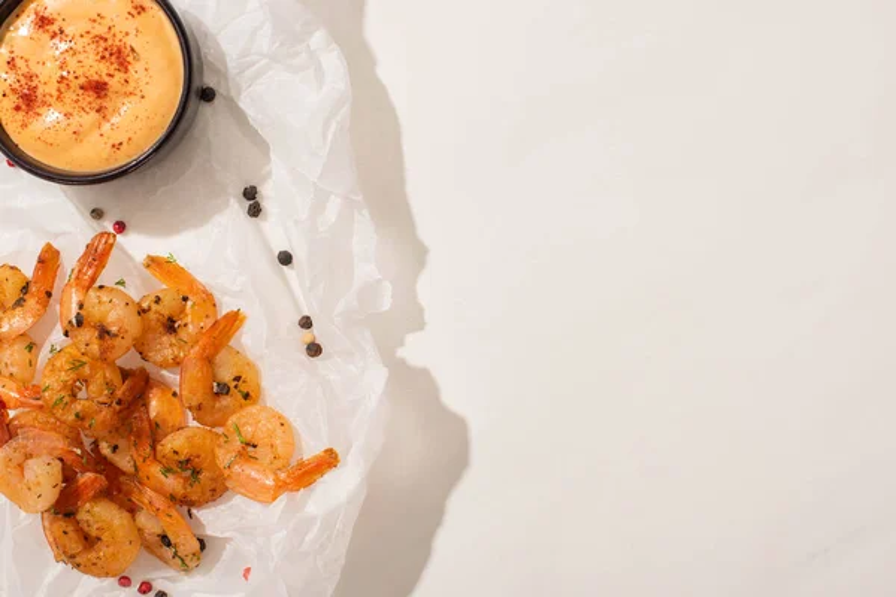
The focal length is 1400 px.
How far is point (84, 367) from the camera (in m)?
0.488
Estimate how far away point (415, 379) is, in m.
0.524
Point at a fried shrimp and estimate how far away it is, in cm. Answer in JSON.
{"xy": [99, 306], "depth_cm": 48.9}
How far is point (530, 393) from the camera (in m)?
0.526
